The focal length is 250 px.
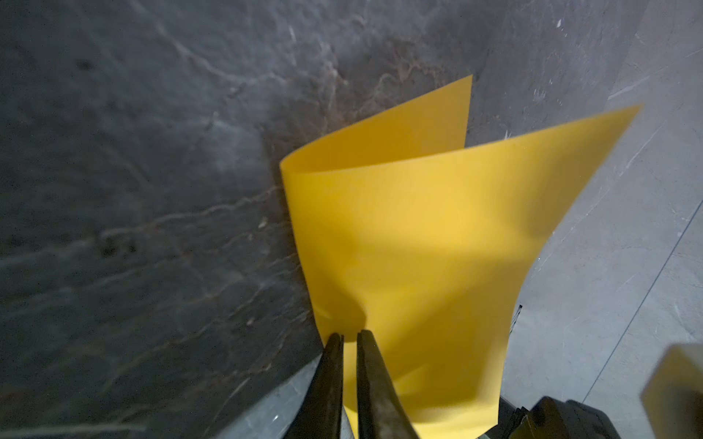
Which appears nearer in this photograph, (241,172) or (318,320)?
(241,172)

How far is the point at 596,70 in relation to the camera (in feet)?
0.976

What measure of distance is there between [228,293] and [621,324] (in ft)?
2.626

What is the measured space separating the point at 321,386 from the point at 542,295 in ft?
2.493

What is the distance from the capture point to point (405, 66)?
77mm

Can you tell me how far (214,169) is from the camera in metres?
0.050

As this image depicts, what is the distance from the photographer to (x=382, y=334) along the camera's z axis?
105 millimetres

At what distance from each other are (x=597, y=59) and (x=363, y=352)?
402 millimetres

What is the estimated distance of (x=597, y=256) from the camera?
0.546 meters

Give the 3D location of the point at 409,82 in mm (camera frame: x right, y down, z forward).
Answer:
(19, -39, 80)

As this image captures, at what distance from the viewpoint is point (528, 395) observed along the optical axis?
2.168 ft

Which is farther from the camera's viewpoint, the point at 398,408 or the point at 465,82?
the point at 465,82

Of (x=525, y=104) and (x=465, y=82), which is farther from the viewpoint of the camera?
(x=525, y=104)

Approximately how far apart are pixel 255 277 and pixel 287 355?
3.5 cm

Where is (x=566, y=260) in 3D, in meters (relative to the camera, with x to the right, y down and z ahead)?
(0.514, 0.116, 0.585)

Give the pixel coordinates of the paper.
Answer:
(418, 247)

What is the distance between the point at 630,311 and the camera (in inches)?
20.35

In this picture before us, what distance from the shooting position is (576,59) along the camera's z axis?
217 millimetres
